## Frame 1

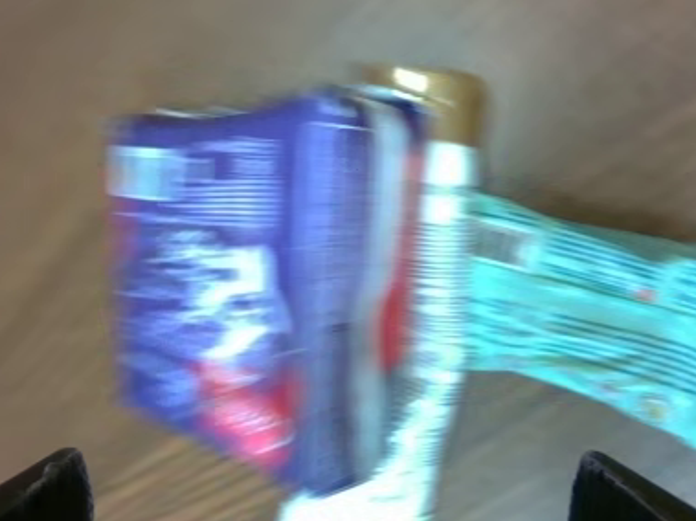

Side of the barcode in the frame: left.
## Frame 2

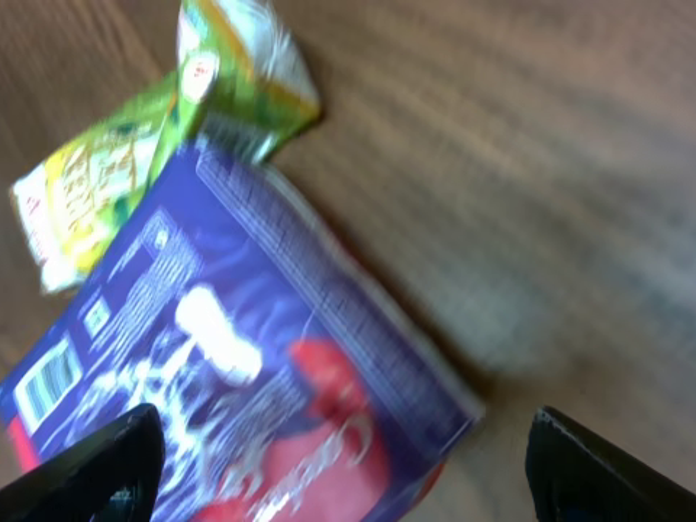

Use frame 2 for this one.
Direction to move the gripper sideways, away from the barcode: right.
